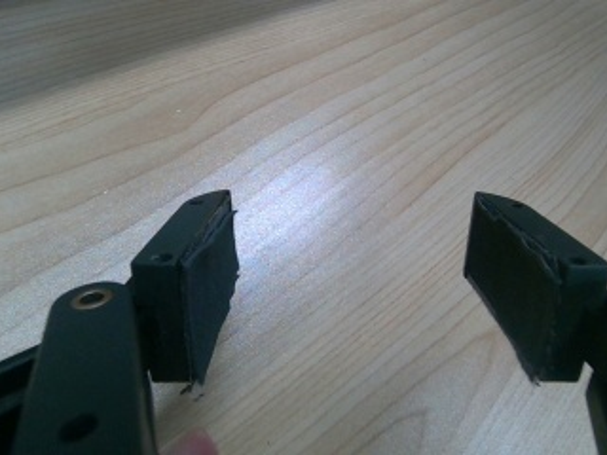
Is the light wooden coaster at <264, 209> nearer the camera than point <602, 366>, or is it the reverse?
No light wooden coaster in view, so I can't say.
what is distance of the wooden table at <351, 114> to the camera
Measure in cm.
16.9 centimeters.
